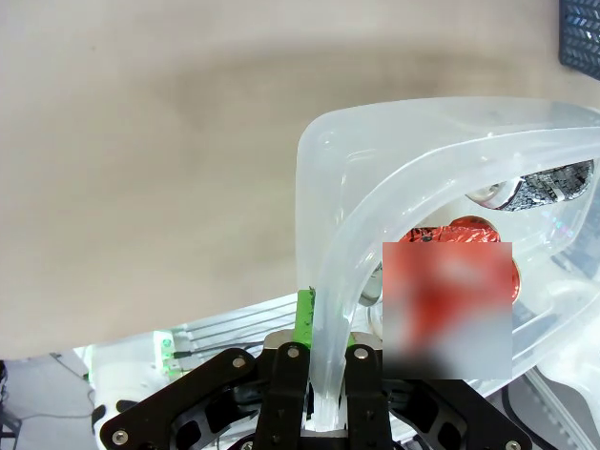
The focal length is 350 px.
How much distance lies between the point at <356, 77> and the point at <63, 173>, point to point? In inches, please.
I get 11.8 inches.
If you measured straight from the point at <107, 11> to the point at <60, 341> with a ruler, what would you get? In inches, please.
roughly 15.9 inches
What's the 3D distance the point at <84, 59> to the point at <186, 129>? In inches, please.
Somewhere around 4.6 inches.
Find which of the point at <158, 252> and the point at <63, 173> lies farther from the camera.
The point at <158, 252> is the more distant one.
Guess how far the point at <60, 341> is from the lens. In inches, please.
I'd estimate 14.6 inches.
Is the gap between the camera and the point at <356, 77> smaller than 30 inches? Yes or no?
yes
If you measured from the camera, would the point at <107, 11> or the point at <186, 129> be closer?
The point at <107, 11> is the nearer one.
